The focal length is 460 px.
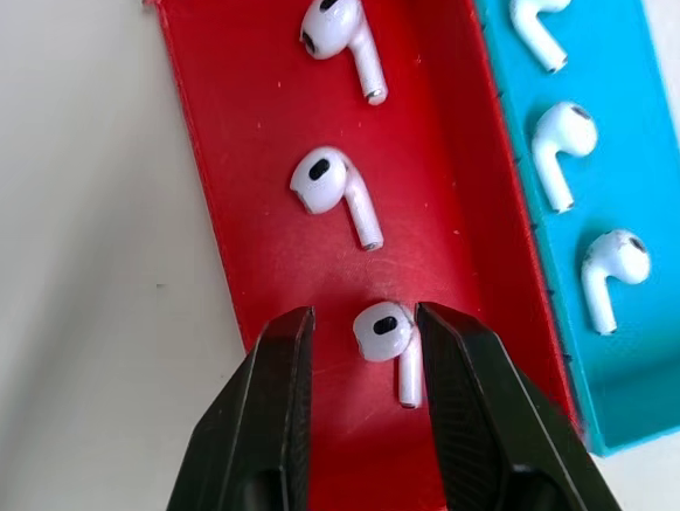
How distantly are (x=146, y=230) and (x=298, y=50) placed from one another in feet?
0.234

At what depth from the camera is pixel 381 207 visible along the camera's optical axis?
14.4cm

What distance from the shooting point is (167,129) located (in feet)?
0.450

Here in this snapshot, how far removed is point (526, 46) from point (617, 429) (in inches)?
4.68

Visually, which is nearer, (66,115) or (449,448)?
(449,448)

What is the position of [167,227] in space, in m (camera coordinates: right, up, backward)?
(-0.051, 0.008, -0.136)

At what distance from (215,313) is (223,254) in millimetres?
18

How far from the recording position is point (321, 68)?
143 mm

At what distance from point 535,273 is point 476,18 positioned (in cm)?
6.7

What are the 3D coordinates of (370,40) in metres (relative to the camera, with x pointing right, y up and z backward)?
(0.009, 0.065, -0.141)

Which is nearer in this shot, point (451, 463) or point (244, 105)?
point (451, 463)

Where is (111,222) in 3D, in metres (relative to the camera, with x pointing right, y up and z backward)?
(-0.067, 0.010, -0.134)

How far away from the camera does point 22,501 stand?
5.09 inches

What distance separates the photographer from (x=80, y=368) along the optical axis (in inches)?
5.20

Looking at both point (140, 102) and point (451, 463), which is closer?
point (451, 463)

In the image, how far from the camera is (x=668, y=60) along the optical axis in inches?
6.30

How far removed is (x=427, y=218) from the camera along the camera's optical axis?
0.146 m

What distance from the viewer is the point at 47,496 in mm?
130

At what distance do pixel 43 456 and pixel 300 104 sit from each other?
0.128m

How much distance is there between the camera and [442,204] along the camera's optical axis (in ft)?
0.480
